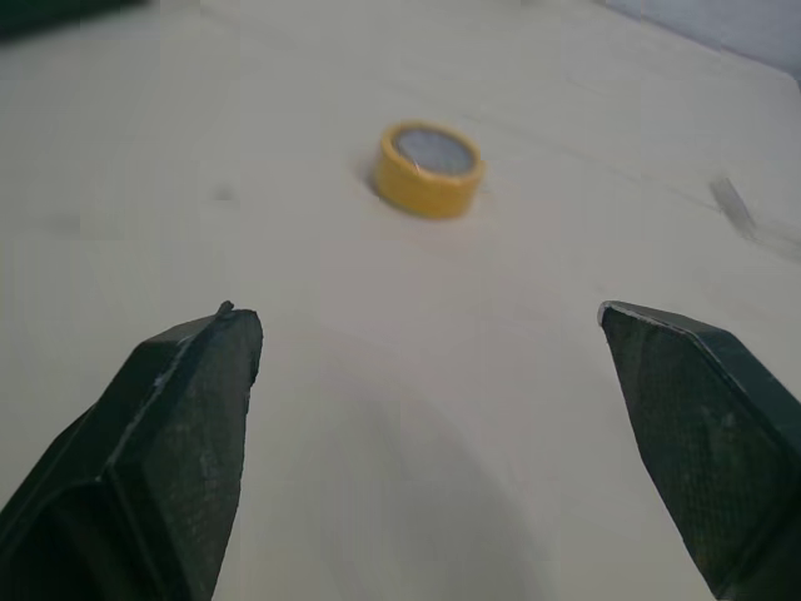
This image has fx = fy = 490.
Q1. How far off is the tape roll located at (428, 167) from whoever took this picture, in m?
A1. 0.206 m

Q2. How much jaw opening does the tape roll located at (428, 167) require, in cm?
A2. 4.3 cm

